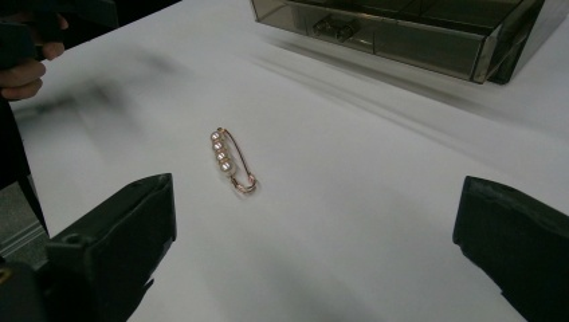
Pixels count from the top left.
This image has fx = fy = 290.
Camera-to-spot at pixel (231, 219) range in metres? Approximately 0.189 m
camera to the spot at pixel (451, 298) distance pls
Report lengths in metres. Approximately 0.134 m
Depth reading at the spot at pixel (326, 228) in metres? Approximately 0.171 m
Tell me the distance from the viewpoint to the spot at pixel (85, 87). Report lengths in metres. Approximately 0.368 m
